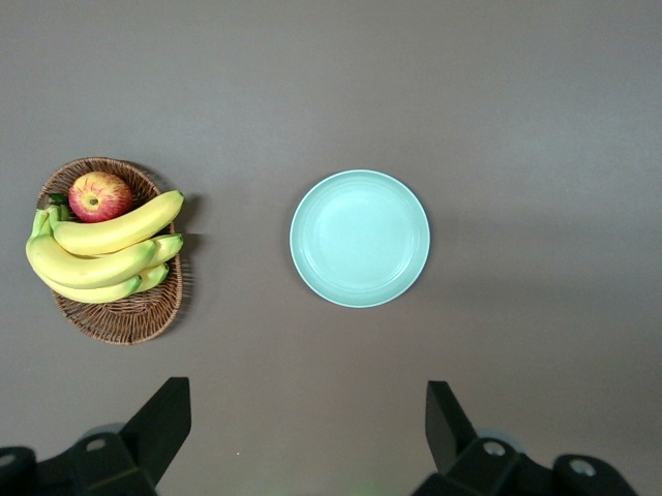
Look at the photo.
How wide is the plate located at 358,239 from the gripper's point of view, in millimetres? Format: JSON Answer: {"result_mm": 201}
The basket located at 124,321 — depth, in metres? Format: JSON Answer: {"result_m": 0.617}
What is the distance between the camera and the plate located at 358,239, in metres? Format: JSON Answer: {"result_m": 0.592}
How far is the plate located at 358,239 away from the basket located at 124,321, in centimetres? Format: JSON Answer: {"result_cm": 38.3}
